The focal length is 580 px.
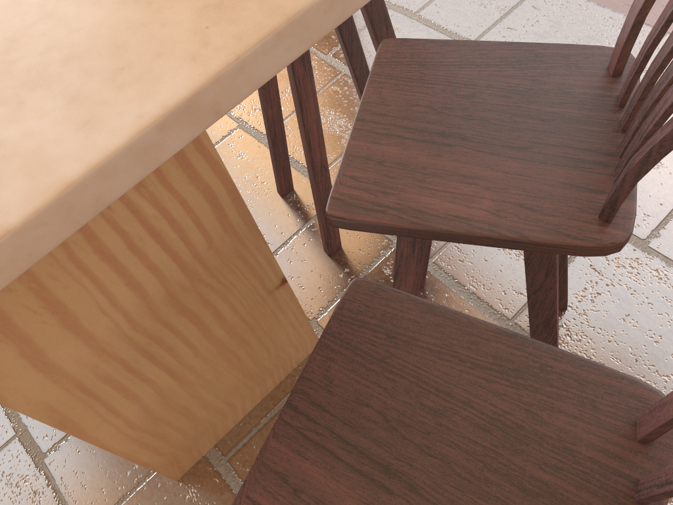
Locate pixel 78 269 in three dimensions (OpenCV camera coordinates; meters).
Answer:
(-0.41, 0.03, 0.92)

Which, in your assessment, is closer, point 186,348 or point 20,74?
point 20,74

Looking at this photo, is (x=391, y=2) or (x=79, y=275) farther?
(x=391, y=2)

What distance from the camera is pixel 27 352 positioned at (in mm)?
946

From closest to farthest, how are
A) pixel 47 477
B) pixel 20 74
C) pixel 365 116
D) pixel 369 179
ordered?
pixel 20 74
pixel 369 179
pixel 365 116
pixel 47 477

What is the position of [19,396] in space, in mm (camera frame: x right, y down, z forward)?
(-539, 244, 990)

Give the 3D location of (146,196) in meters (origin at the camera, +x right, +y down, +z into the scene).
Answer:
(-0.30, -0.09, 0.93)

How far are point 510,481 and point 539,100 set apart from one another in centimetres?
57

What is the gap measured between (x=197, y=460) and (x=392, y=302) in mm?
1051

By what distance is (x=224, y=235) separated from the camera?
1.12m

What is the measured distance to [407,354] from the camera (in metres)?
0.73

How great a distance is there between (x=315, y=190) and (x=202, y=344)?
0.56 m

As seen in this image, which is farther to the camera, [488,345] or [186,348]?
[186,348]

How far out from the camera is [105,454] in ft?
5.39

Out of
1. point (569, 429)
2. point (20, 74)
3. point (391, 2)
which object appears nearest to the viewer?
point (20, 74)

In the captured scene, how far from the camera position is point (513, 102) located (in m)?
0.91

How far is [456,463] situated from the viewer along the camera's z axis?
65 cm

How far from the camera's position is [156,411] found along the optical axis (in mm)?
1306

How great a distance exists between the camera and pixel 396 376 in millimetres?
719

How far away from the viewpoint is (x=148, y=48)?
0.49m

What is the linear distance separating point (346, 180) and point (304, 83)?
0.56m

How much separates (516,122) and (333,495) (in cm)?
59

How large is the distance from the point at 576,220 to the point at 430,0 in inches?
74.3
